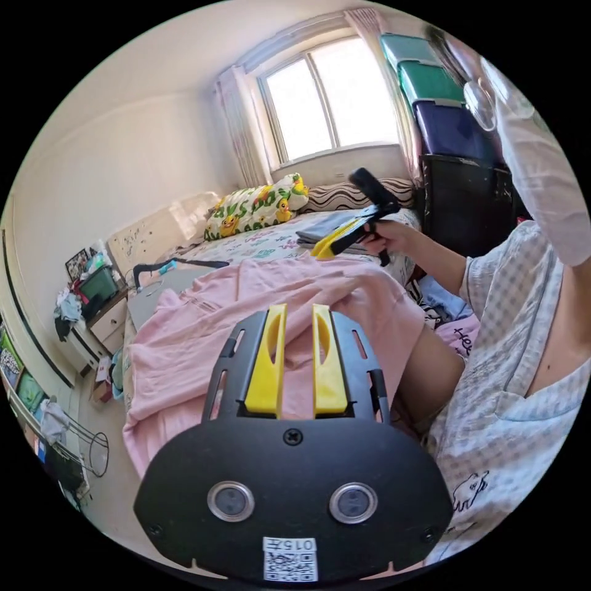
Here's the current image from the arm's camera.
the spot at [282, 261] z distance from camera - 0.652 m
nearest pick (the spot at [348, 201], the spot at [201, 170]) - The spot at [348, 201]
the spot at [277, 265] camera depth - 0.630 m
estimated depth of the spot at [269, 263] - 0.668 m
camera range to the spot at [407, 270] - 0.674 m
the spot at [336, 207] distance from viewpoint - 1.487 m
